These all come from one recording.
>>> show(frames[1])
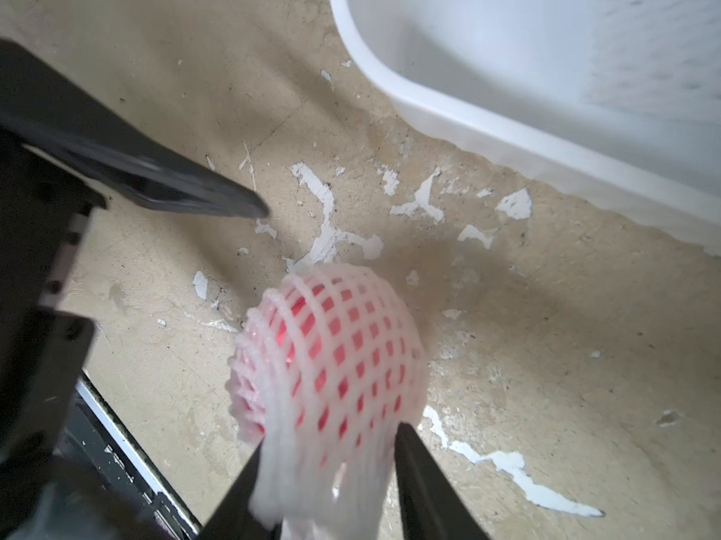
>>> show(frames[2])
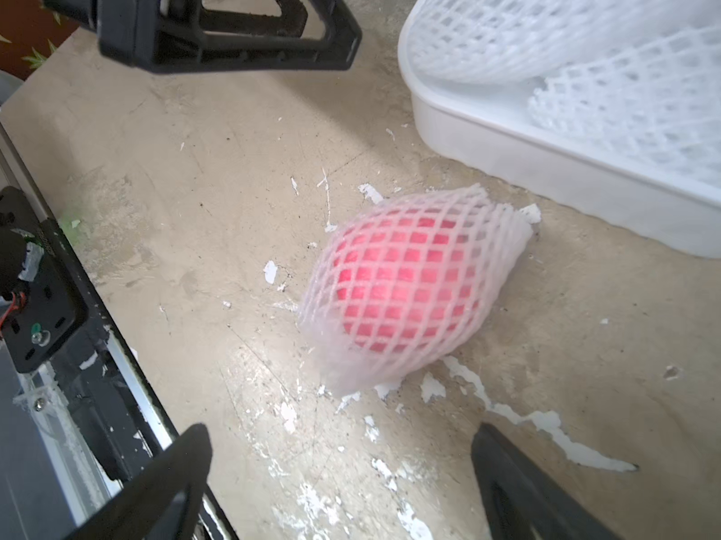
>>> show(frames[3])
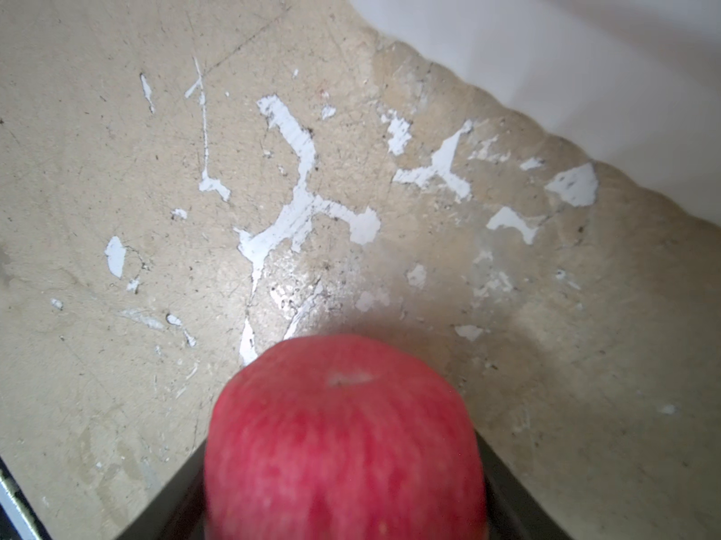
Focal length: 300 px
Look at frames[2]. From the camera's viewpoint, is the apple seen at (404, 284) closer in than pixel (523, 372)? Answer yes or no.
Yes

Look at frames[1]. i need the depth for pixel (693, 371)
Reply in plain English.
Estimated at 14.4 cm.

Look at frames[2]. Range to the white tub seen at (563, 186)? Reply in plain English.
Its depth is about 18.7 cm.

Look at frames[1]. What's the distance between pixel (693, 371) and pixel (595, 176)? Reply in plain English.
I get 11.7 cm.

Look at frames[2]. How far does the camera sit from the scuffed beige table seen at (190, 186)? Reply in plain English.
I'd say 27.4 cm.

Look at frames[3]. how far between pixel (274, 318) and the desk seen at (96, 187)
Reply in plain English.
Somewhere around 10.7 cm.

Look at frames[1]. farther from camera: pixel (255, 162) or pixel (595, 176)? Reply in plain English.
Pixel (255, 162) lies farther out.

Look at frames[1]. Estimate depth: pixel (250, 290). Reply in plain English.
Roughly 18.9 cm from the viewpoint.

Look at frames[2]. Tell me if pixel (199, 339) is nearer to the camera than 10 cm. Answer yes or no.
No

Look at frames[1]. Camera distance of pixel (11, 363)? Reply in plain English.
Looks like 9.7 cm.

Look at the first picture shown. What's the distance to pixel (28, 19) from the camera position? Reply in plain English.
Close to 21.7 cm.

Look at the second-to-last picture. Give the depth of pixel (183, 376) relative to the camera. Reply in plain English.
Roughly 22.7 cm.

